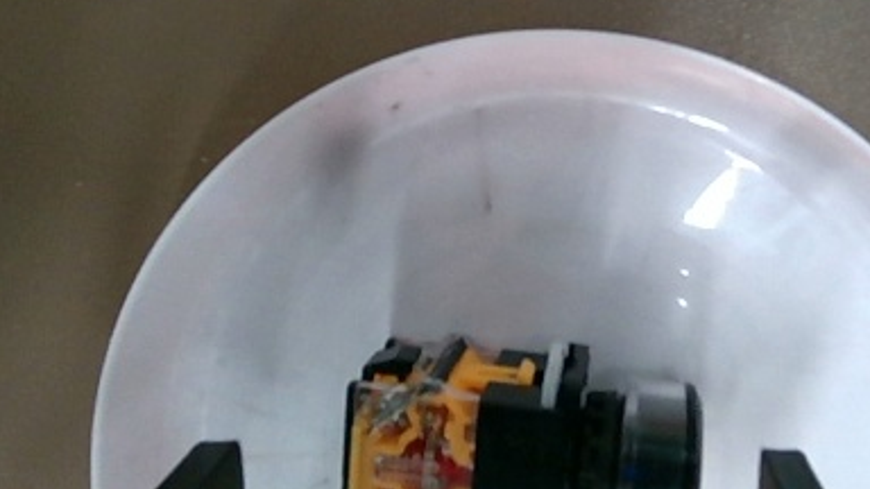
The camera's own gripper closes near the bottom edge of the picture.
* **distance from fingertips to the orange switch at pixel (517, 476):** 0.002 meters
